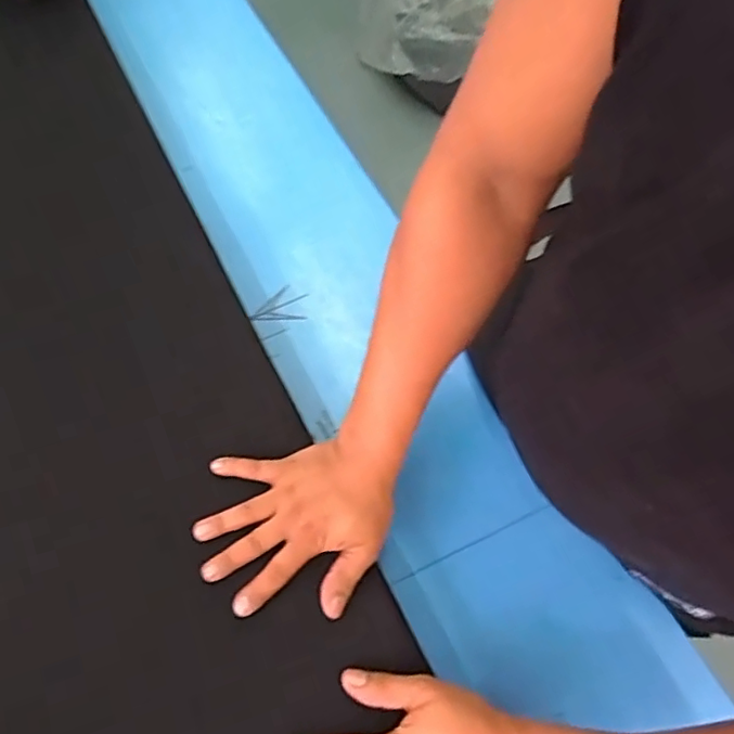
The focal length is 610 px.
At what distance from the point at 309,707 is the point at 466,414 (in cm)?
28.7

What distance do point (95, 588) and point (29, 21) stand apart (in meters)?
0.807

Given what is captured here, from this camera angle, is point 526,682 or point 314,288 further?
point 314,288

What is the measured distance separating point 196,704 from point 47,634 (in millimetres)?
131

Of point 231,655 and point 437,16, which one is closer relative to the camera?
point 231,655

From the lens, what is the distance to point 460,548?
0.568m

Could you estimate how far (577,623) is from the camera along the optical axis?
556 millimetres

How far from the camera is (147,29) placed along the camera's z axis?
0.867m

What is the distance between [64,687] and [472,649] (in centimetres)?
33.2

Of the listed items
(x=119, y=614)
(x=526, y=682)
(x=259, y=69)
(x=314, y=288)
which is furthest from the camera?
(x=259, y=69)

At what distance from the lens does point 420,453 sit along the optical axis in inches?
23.01

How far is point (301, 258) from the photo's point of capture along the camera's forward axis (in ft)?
2.260

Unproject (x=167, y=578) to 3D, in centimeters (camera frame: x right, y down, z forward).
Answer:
(-17.1, 17.8, 49.6)

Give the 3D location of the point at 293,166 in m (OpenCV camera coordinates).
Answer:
(-0.095, -0.241, 0.734)

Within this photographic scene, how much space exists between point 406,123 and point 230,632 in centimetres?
146.0

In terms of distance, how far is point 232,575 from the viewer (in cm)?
50.2

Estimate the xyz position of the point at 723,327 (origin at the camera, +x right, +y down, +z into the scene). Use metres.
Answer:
(0.128, -0.014, 0.250)

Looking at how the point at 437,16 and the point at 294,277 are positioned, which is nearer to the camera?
the point at 294,277

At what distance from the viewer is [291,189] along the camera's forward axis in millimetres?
727

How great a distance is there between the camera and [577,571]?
574mm

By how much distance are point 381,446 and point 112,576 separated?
0.250 metres

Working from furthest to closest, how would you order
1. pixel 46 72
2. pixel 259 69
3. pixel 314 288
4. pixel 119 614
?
pixel 46 72 > pixel 259 69 > pixel 314 288 > pixel 119 614

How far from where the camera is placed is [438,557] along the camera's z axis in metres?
0.562
